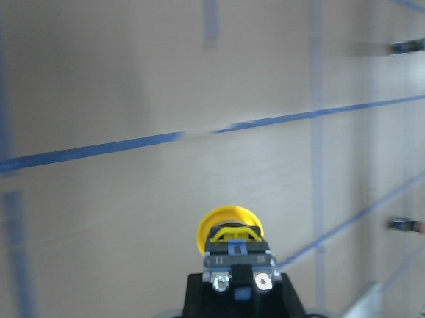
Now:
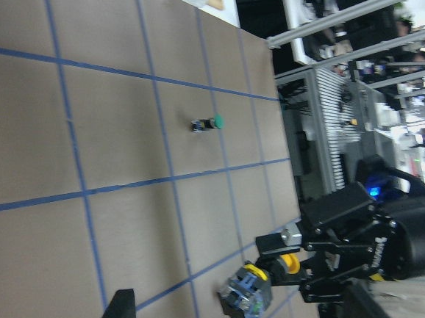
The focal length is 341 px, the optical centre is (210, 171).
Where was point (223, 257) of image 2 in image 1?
[397, 190]
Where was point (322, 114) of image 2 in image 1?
out of view
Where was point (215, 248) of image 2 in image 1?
[392, 180]
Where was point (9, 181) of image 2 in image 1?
[268, 96]
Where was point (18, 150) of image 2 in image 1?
[274, 64]
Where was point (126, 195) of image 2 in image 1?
[338, 119]
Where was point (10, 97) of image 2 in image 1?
[270, 7]
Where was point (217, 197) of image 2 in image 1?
[398, 127]
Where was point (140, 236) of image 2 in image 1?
[346, 162]
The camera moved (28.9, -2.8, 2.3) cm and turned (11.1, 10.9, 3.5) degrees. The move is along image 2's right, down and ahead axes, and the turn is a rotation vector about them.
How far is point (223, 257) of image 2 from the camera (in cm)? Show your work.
Match in image 1: (397, 190)
Lens distortion: small
Without the rotation = (397, 190) rotated by (-11.1, -10.9, -3.5) degrees = (326, 245)
Disparity in x = 326 - 223 = 103 px
Pixels from centre = 326 - 210 = 116 px
Depth = (focal length * move right - pixels from centre * move ahead) / disparity = (341 * 28.9 - 116 * 2.3) / 103 = (9854.9 - 266.8) / 103 = 9588.1 / 103 = 93.1 cm
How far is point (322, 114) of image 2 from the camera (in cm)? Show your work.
Match in image 1: out of view, so can't triangulate
Depth ≈ 186.6 cm
